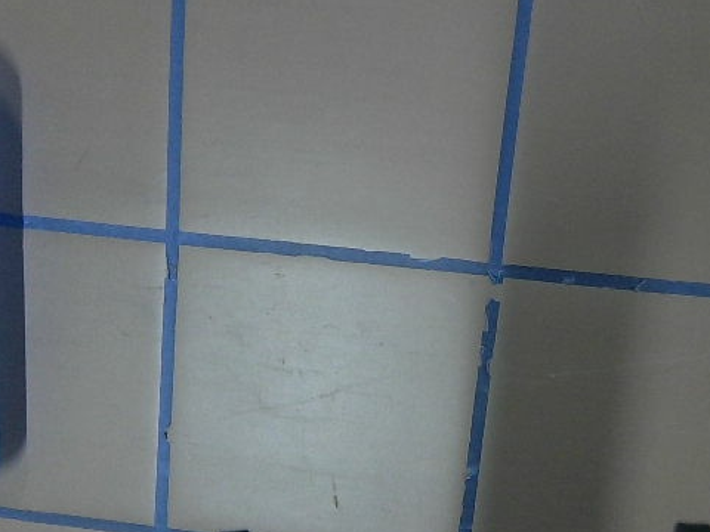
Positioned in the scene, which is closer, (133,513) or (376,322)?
(376,322)

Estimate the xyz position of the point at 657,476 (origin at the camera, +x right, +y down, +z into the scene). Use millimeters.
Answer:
(226, 158, 494)

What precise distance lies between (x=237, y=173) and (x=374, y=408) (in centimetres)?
20.1

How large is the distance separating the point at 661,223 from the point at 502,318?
130mm

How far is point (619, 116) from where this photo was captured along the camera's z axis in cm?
46.3

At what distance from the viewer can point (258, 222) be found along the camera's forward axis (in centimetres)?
50.7

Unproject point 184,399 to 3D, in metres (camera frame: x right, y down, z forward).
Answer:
(-0.131, 0.103, 0.534)

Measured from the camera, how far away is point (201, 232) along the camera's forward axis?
51.4 cm

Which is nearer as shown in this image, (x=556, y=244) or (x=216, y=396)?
(x=556, y=244)

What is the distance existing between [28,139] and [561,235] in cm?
39.1

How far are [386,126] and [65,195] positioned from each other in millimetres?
241

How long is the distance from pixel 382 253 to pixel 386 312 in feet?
0.144

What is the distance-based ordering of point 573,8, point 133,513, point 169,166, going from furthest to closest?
point 133,513 → point 169,166 → point 573,8

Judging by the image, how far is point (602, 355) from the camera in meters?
0.487

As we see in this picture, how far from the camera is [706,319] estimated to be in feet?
1.554

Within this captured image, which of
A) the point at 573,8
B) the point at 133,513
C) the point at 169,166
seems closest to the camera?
the point at 573,8

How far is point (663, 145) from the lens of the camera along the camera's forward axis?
46.2cm

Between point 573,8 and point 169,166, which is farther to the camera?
point 169,166

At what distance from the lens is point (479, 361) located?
500 millimetres

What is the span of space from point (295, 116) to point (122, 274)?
0.176 metres

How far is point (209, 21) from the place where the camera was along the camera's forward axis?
1.613 ft

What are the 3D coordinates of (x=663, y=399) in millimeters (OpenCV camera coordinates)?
(226, 98, 485)

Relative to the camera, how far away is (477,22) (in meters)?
0.468
